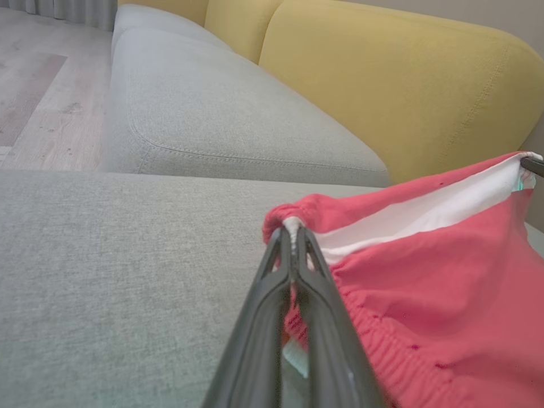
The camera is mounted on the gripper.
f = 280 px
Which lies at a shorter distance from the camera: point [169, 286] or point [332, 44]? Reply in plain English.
Looks like point [169, 286].
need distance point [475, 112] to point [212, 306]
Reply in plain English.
I get 654 millimeters.
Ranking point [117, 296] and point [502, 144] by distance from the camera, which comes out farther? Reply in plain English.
The more distant is point [502, 144].
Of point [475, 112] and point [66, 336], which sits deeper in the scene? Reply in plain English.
Point [475, 112] is further away.
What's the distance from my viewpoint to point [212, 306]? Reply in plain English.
Its depth is about 149 millimeters.
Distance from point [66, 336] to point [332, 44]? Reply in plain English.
I'd say 1031 millimeters.
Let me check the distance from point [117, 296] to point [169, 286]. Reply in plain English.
Straight line: 25 millimeters.
